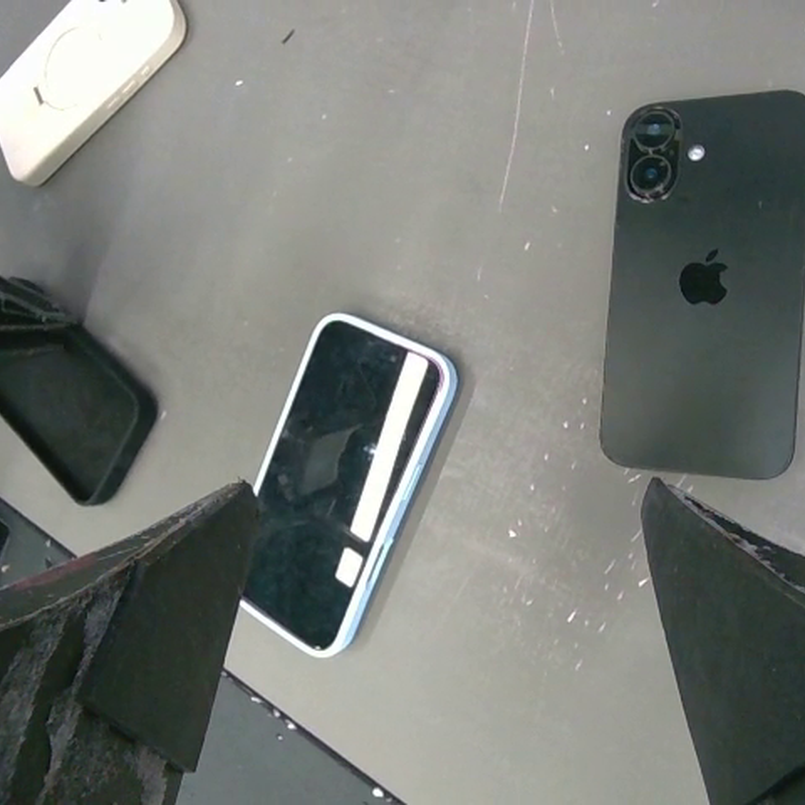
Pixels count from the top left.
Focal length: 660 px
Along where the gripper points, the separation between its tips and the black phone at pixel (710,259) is 125 millimeters.
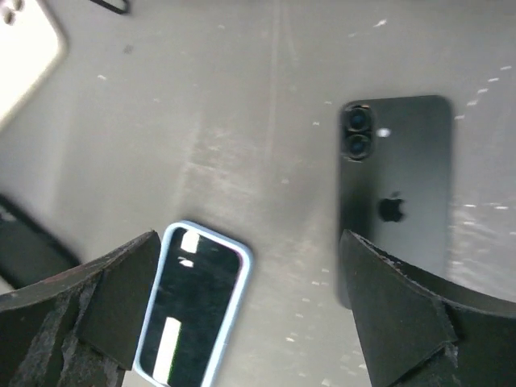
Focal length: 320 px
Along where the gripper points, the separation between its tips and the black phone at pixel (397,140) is 81 millimeters.
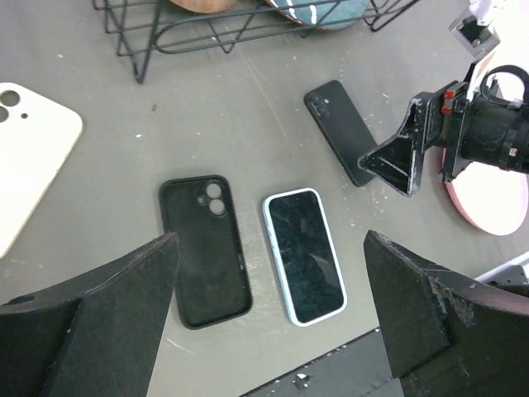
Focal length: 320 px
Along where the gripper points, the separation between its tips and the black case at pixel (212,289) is 62 millimeters.
